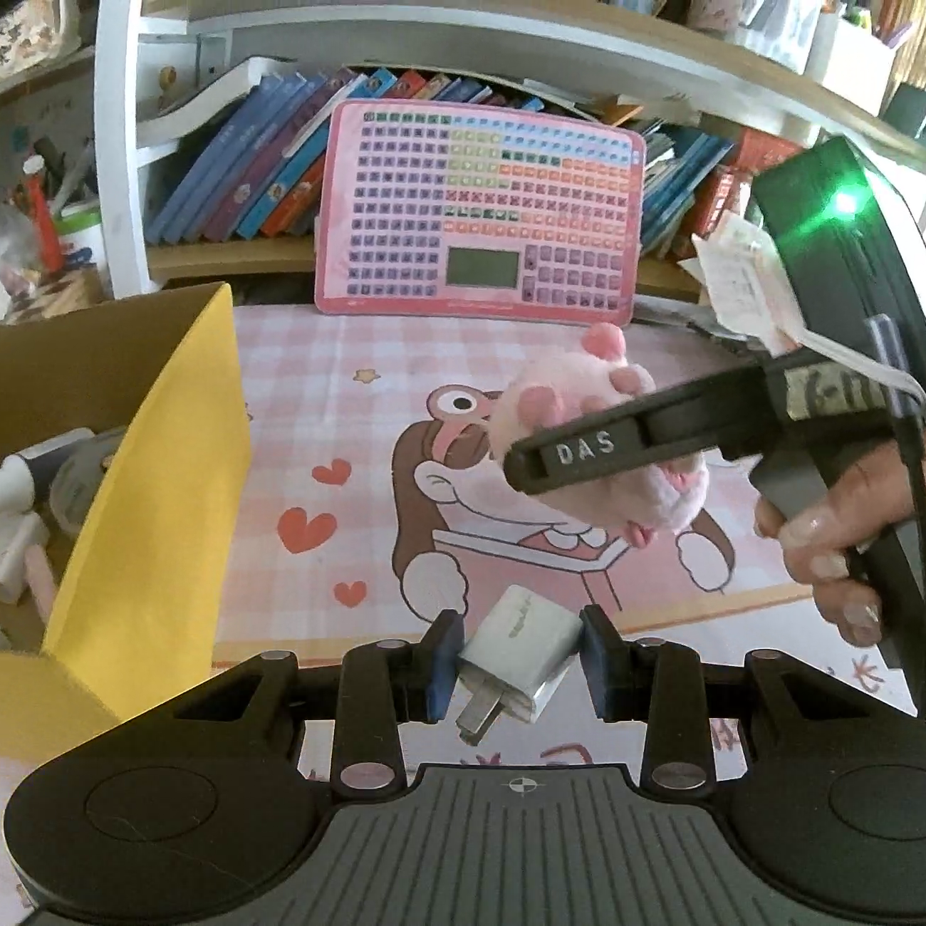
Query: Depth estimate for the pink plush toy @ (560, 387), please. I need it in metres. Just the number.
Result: 0.232
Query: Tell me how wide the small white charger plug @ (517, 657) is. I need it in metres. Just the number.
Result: 0.024
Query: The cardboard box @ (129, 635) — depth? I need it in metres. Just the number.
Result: 0.130
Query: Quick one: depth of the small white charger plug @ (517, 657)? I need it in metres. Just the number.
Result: 0.124
